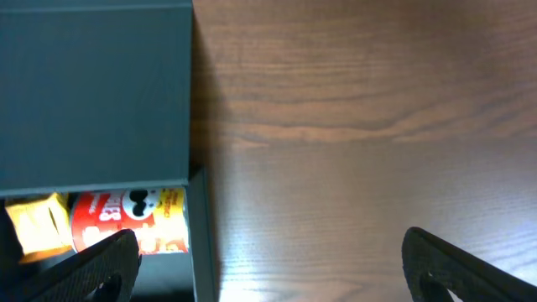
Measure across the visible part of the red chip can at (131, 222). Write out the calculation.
Actual span ≈ 9.6 cm
Opposite edges: (70, 225), (184, 220)
Span in pixels = √((184 − 70)² + (225 − 220)²) = 114 px
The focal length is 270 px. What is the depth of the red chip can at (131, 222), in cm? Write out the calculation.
Depth = focal length × actual span ÷ span in pixels = 270 × 9.6 ÷ 114 = 22.7 cm
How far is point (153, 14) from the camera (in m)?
0.272
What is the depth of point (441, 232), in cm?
32.9
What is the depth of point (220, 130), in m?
0.295
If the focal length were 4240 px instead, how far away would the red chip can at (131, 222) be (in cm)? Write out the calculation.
Depth = focal length × actual span ÷ span in pixels = 4240 × 9.6 ÷ 114 = 357.1 cm
